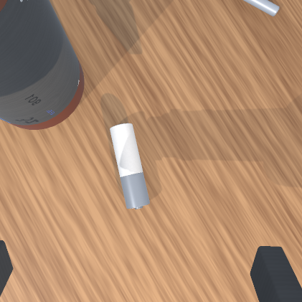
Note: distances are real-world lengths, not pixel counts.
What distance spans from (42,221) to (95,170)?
0.146 ft

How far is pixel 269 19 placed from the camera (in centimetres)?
19.9

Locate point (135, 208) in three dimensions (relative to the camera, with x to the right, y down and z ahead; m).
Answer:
(-0.009, 0.034, 0.172)

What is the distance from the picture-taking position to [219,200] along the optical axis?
18.3cm

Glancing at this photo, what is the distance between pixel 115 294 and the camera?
0.572ft

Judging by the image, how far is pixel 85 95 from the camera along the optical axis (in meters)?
0.188

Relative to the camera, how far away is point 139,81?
0.191 m

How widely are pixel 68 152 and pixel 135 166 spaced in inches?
1.82

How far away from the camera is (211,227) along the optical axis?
0.181m

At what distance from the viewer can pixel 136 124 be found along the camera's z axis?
187 mm

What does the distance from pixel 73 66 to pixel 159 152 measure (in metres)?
0.073

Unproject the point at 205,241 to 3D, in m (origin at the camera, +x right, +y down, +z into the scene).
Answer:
(0.034, 0.056, 0.180)

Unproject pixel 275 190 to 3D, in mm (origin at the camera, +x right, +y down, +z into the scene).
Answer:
(79, 25, 185)

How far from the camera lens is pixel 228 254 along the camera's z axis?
7.07 inches

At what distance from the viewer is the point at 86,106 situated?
0.187 m
